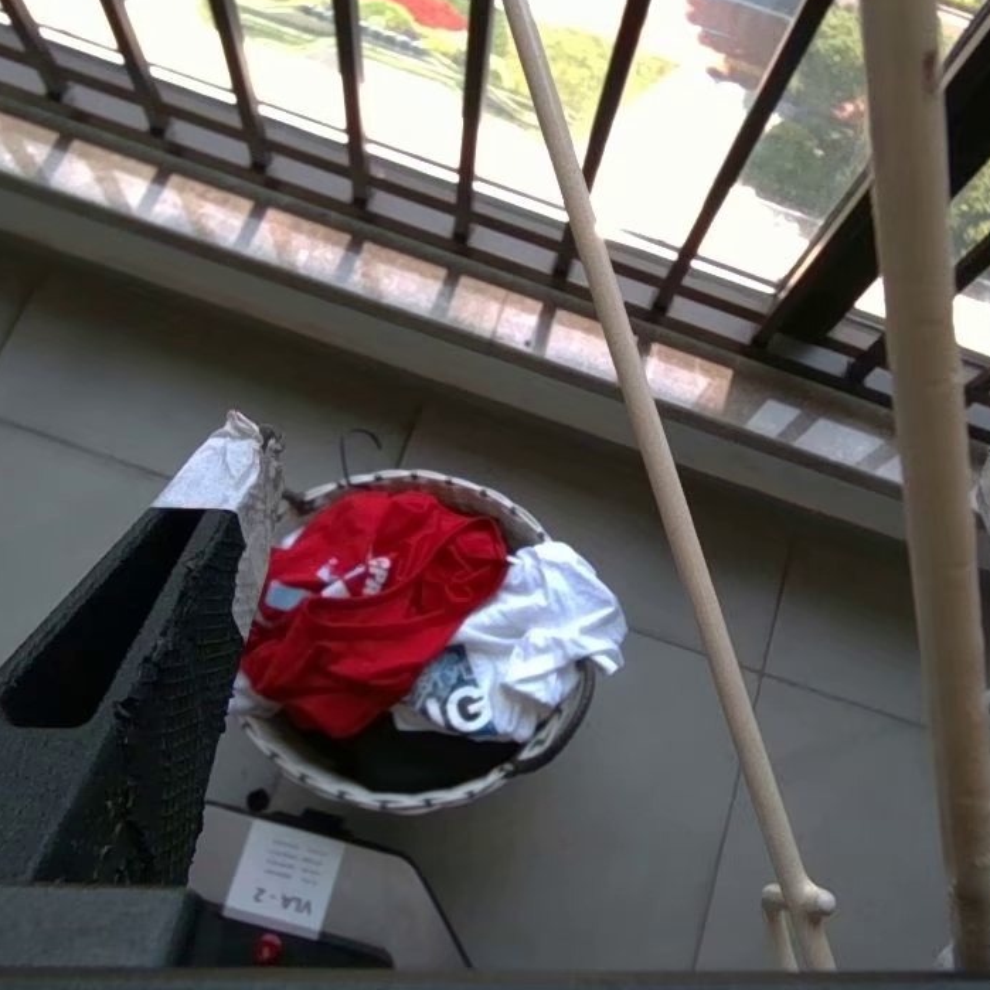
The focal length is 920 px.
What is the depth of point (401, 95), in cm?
95.0
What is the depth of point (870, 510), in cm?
127.0
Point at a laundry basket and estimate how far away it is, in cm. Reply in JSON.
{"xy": [415, 783], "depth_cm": 93.2}
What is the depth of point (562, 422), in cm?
130.7
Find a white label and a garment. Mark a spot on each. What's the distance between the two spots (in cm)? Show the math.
White label: pixel (281, 877), depth ~ 94.3 cm
Garment: pixel (366, 594), depth ~ 87.8 cm
Gap in the image plane ~ 31.8 cm
Depth gap = 94.3 - 87.8 = 6.5 cm
Straight-line distance = sqrt(gap in the image plane**2 + depth gap**2) = sqrt(31.8**2 + 6.5**2) = 32.5 cm
